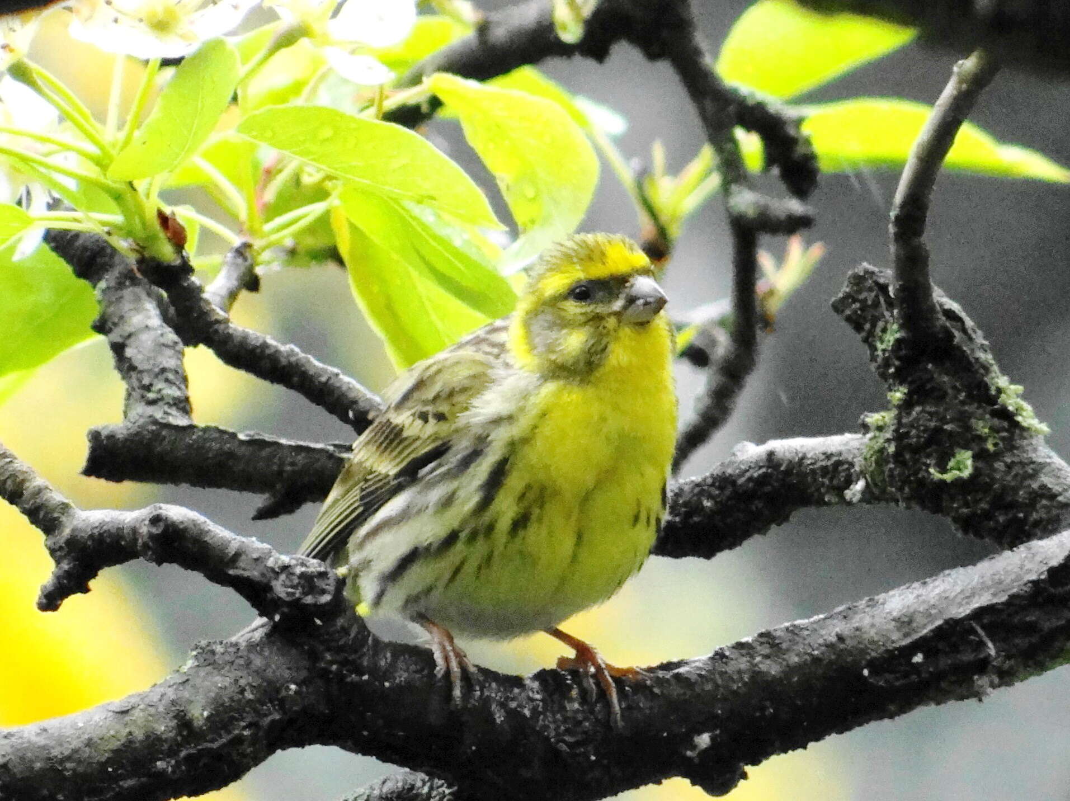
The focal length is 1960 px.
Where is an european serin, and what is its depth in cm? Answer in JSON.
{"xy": [519, 465], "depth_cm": 35.4}
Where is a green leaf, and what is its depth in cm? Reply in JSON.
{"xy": [372, 158], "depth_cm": 29.2}
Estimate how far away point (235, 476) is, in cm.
34.5
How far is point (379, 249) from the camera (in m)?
0.332
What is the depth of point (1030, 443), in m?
0.329
